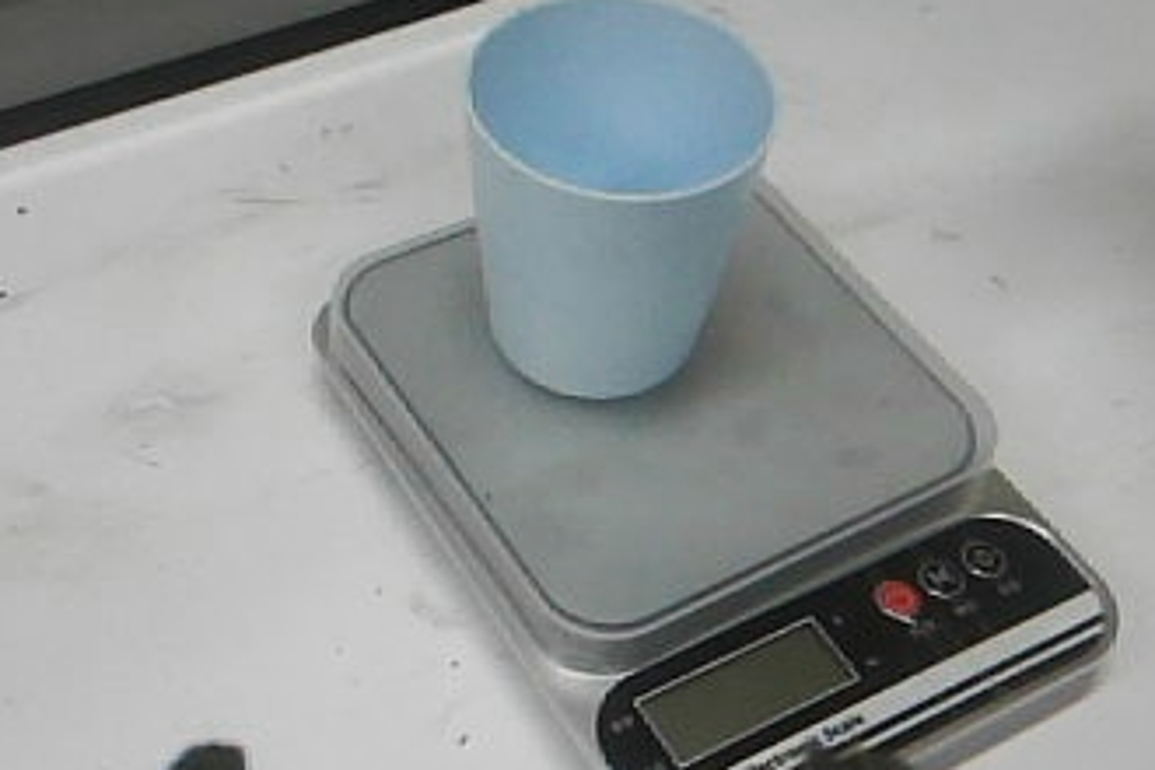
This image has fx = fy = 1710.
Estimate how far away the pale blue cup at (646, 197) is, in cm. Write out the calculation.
Actual span ~ 6.5 cm
Endpoints: (474, 197), (747, 197)
Span in pixels = 747 - 474 = 273 px
Distance = focal length * actual span / span in pixels = 1710 * 6.5 / 273 = 40.7 cm
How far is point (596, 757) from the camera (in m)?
0.404
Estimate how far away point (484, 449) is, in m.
0.442
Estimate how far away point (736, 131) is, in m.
0.418
